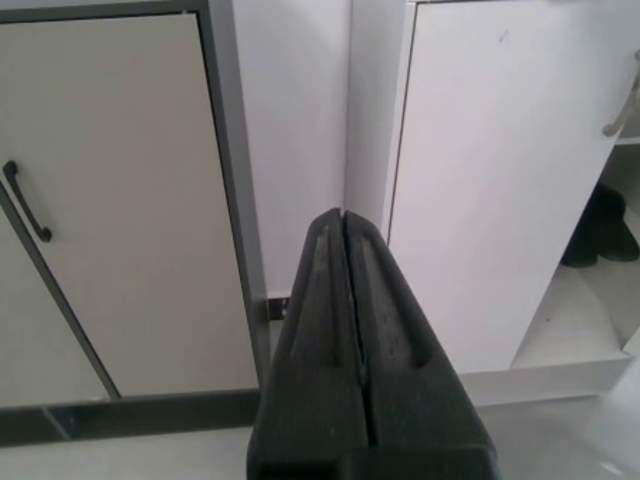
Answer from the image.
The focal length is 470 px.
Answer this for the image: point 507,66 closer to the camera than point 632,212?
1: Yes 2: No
1
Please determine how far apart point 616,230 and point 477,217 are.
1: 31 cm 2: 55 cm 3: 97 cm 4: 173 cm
1
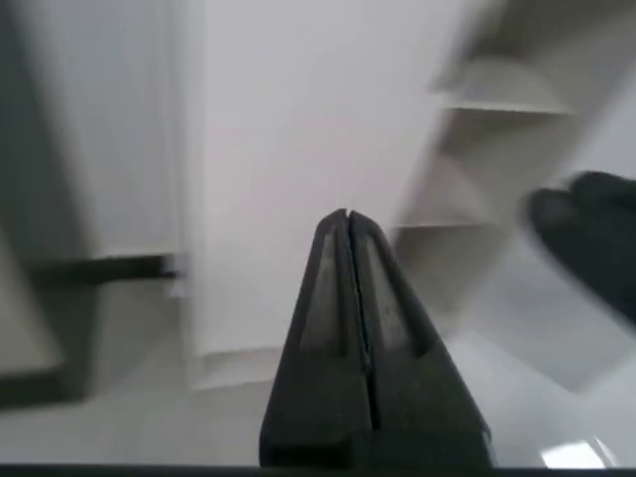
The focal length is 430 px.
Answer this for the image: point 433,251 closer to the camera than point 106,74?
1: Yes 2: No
2
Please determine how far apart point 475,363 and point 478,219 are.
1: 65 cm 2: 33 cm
2
